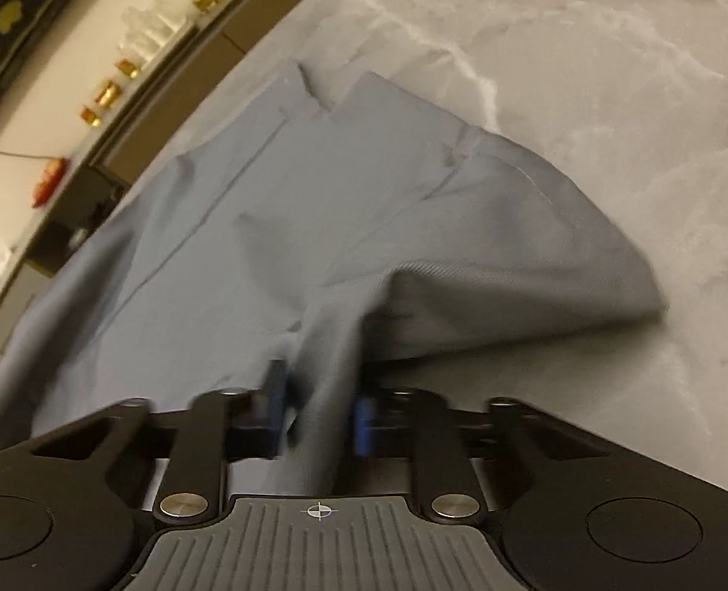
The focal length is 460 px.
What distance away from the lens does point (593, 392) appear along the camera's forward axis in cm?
14.0

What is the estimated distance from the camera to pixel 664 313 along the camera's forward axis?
0.135m

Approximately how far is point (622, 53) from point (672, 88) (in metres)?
0.039

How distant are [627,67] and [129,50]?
5.776ft

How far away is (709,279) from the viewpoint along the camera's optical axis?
0.420ft

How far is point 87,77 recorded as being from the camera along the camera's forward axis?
1388mm

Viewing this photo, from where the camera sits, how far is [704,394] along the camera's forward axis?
0.115 m

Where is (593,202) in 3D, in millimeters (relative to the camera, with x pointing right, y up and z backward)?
(95, 37, -169)

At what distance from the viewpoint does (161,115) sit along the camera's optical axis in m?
1.300

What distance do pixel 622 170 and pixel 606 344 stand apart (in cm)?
7.9

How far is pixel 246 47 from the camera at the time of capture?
1290mm

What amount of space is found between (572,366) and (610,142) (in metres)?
0.106

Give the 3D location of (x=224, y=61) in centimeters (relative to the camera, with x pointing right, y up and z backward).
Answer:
(-43.7, 74.9, -128.6)

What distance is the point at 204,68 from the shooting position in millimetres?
1274

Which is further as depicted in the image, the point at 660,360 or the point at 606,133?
the point at 606,133

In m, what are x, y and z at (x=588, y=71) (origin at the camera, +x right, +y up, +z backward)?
(0.118, 0.113, -0.197)

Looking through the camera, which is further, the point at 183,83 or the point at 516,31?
the point at 183,83

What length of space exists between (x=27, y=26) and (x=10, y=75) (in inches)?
7.85

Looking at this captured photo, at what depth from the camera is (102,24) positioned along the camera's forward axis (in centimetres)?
129.0

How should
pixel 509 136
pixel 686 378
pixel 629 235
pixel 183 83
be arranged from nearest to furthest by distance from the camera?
1. pixel 686 378
2. pixel 629 235
3. pixel 509 136
4. pixel 183 83

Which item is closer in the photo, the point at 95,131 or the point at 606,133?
the point at 606,133

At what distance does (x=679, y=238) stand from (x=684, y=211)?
0.040 ft

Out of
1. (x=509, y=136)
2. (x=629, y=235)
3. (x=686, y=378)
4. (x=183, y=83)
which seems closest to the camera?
(x=686, y=378)
